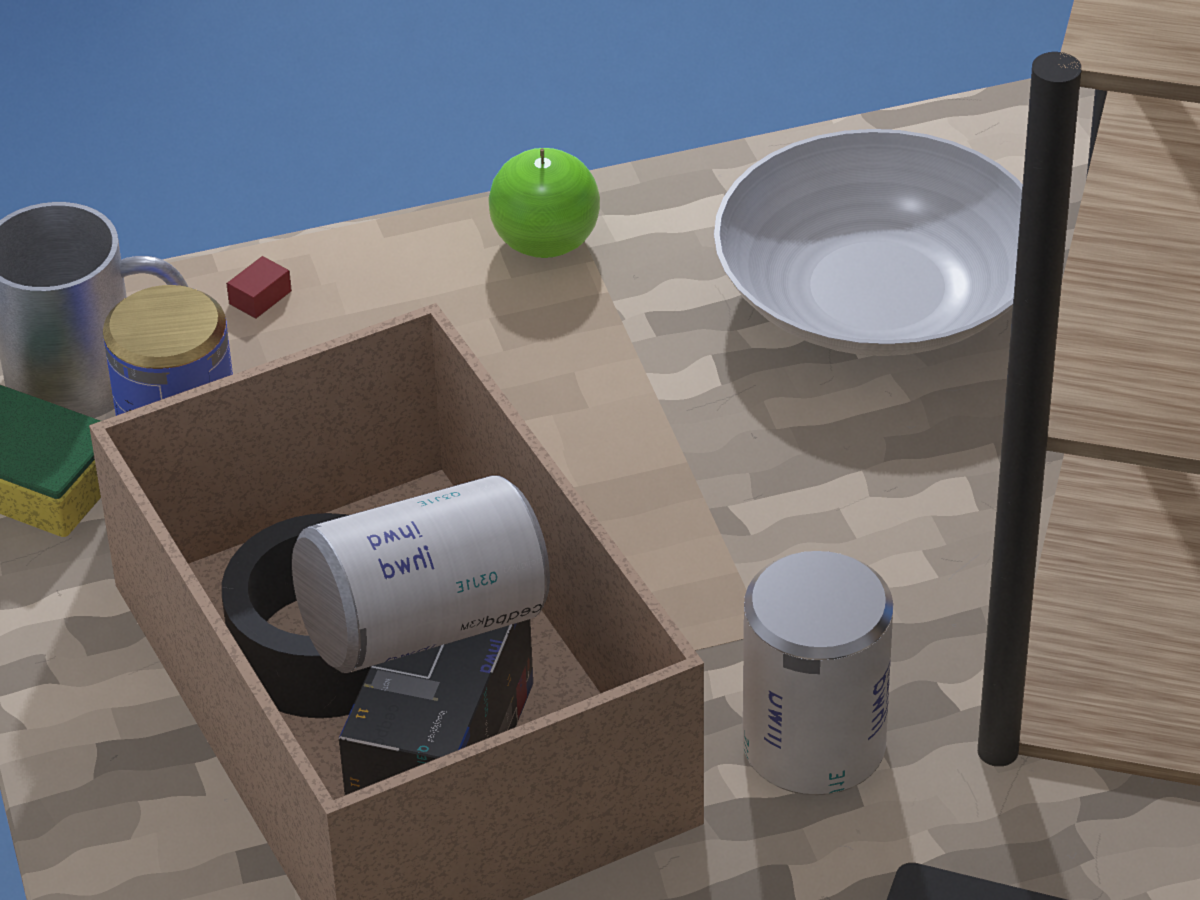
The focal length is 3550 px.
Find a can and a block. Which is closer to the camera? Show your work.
Can: pixel (420, 573), depth ≈ 172.1 cm
Block: pixel (259, 287), depth ≈ 207.8 cm
Comparison: 172.1 < 207.8
Closer: can
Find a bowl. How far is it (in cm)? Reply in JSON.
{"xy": [873, 240], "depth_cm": 211.8}
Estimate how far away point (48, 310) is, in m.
1.96
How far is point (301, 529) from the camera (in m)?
1.88
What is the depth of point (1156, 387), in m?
1.69
